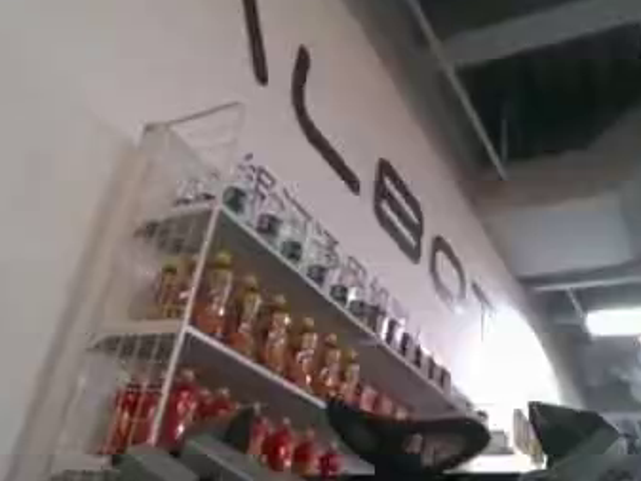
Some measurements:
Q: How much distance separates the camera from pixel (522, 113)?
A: 33.9 inches.
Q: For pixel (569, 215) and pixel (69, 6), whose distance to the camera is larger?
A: Pixel (569, 215).
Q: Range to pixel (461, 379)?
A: 27.1 inches.
